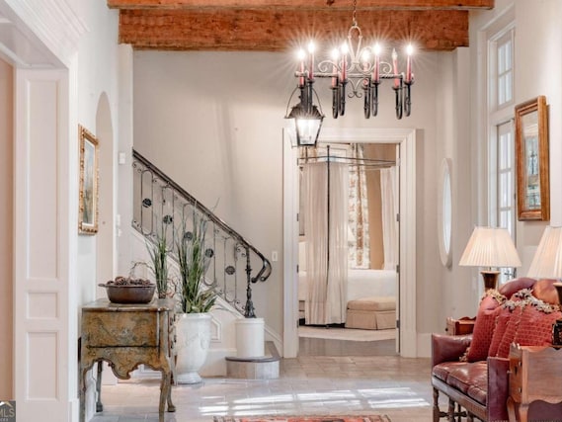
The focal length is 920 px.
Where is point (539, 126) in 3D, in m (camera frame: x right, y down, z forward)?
(1.82, -0.59, 6.46)

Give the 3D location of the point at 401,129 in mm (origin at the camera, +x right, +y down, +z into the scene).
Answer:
(1243, -836, 9463)

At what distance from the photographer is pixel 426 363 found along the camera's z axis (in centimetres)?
911

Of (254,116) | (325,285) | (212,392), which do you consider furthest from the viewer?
(325,285)

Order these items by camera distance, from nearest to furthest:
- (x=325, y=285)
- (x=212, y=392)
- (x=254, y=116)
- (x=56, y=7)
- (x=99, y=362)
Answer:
1. (x=56, y=7)
2. (x=99, y=362)
3. (x=212, y=392)
4. (x=254, y=116)
5. (x=325, y=285)

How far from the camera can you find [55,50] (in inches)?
204

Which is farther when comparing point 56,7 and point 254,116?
point 254,116

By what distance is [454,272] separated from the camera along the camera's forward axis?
8.62 m

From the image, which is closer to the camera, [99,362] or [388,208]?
[99,362]

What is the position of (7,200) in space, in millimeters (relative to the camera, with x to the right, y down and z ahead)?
(-1713, -68, 5708)

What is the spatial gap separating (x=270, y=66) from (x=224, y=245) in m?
1.89

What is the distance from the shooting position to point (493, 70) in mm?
8049

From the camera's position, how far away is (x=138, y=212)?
9.17 m

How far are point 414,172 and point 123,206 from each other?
9.95ft

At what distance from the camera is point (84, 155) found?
20.3 ft

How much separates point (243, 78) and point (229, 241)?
168 cm

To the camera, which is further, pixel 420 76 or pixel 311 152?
pixel 311 152

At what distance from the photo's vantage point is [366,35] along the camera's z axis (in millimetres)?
8371

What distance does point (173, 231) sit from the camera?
9.13m

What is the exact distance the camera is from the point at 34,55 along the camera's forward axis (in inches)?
208

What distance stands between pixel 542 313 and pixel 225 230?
178 inches

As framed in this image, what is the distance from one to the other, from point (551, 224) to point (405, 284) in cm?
338

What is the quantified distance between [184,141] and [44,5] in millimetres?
4549
